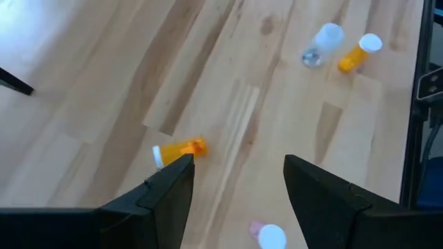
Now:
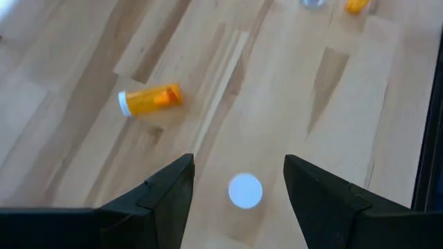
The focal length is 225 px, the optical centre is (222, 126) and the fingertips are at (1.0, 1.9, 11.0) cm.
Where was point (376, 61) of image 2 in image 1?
[364, 115]
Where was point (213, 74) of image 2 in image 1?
[231, 126]
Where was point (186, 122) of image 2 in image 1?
[209, 171]
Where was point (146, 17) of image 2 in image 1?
[169, 72]
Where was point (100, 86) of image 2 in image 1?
[131, 137]
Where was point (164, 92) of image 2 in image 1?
[192, 146]
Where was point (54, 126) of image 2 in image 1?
[90, 176]
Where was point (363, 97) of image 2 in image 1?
[354, 147]
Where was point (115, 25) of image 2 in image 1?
[142, 79]
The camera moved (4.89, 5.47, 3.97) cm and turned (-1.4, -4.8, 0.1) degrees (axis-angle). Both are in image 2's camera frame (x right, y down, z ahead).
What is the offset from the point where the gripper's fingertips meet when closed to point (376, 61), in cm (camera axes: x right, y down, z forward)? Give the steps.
Match in image 1: (364, 115)
Lens distortion: small
With the camera's turn undone = (364, 115) rotated by (1.4, 4.8, -0.1) degrees = (392, 108)
Disparity in y = 108 − 61 = 47 px
Pixels from centre = 108 − 126 = -18 px
Depth = (focal length × move down − pixels from centre × move ahead) / disparity = (225 × 5.47 − (-18) × 3.97) / 47 = (1230.75 − (-71.46)) / 47 = 1302.21 / 47 = 27.7 cm
Right of the camera ≈ 19.2 cm
Down from the camera ≈ -8.1 cm
From the fingertips = (right, down, depth) − fingertips = (19.2, -8.1, 27.7) − (1.0, 1.9, 11.0) = (18.2, -10.0, 16.7) cm
Between the fingers? no
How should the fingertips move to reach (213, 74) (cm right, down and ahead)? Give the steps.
Match in image 1: (231, 126)
Lens distortion: small
With the camera's turn undone = (231, 126) rotated by (1.4, 4.8, -0.1) degrees = (250, 120)
Disparity in y = 120 − 74 = 46 px
Pixels from centre = 120 − 126 = -6 px
Depth = (focal length × move down − pixels from centre × move ahead) / disparity = (225 × 5.47 − (-6) × 3.97) / 46 = (1230.75 − (-23.82)) / 46 = 1254.57 / 46 = 27.3 cm
Right of the camera = (x − centre x) × depth / focal length = (213 − 222) × 27.3 / 225 = -1.1 cm
Down from the camera = (y − centre y) × depth / focal length = (74 − 126) × 27.3 / 225 = -6.3 cm
From the fingertips = (right, down, depth) − fingertips = (-1.1, -6.3, 27.3) − (1.0, 1.9, 11.0) = (-2.1, -8.2, 16.3) cm
Between the fingers? no
